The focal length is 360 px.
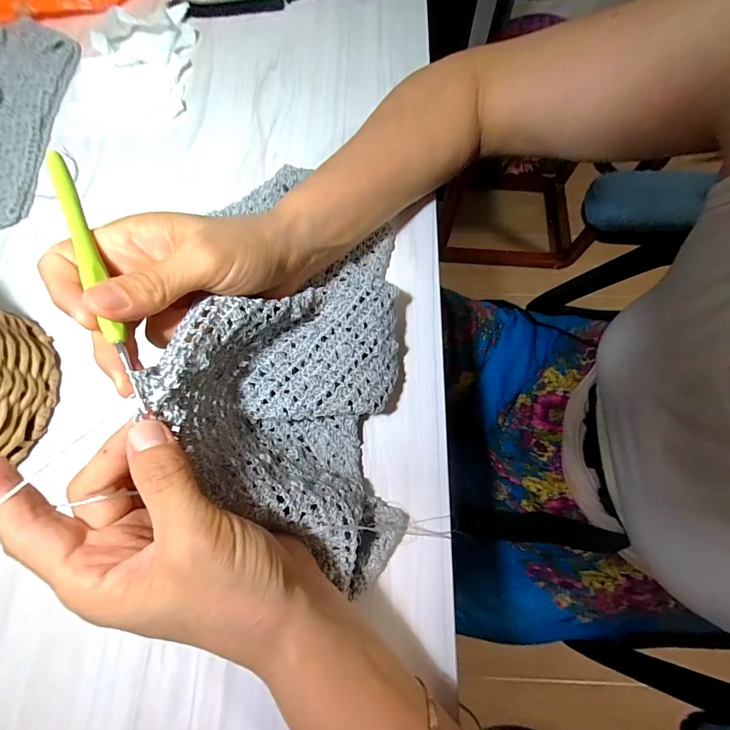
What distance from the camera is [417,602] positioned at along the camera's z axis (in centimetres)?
21.8

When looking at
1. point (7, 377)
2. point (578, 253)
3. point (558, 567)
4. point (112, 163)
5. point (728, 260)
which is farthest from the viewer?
point (578, 253)

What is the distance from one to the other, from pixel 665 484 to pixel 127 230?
357 mm

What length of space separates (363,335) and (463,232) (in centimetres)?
111.8

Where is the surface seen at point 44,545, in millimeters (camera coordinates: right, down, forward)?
(-120, 67, 134)

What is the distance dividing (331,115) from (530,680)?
4.039 ft

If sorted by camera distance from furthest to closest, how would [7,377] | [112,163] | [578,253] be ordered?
[578,253], [112,163], [7,377]

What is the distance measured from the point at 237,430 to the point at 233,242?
0.345 ft

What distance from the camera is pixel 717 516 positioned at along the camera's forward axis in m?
0.21

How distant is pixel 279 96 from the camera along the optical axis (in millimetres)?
348

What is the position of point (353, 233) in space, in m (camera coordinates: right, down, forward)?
(-0.008, -0.088, 0.239)

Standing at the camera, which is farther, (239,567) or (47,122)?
(47,122)

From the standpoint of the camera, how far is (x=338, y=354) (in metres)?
0.22

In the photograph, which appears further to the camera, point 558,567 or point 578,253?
point 578,253

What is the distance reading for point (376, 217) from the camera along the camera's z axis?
0.825 feet

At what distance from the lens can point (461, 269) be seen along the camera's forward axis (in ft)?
3.95

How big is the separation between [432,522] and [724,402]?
0.18m

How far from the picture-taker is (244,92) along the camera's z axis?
35.2 centimetres

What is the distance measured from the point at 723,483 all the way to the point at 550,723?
1.03m

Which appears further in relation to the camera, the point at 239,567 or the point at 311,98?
the point at 311,98

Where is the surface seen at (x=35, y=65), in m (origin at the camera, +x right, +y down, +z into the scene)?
(-0.331, -0.301, 0.360)

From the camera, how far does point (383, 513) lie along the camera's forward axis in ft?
0.73

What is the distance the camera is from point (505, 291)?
46.72 inches
